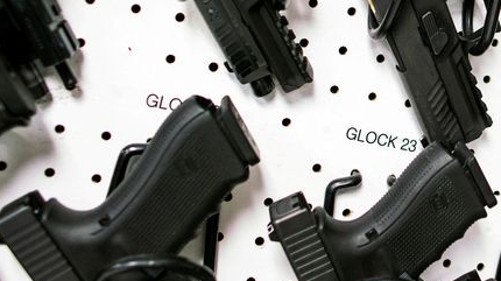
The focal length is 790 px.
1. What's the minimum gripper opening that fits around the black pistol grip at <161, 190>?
Approximately 4.2 centimetres
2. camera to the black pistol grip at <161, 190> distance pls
Approximately 37.2 centimetres
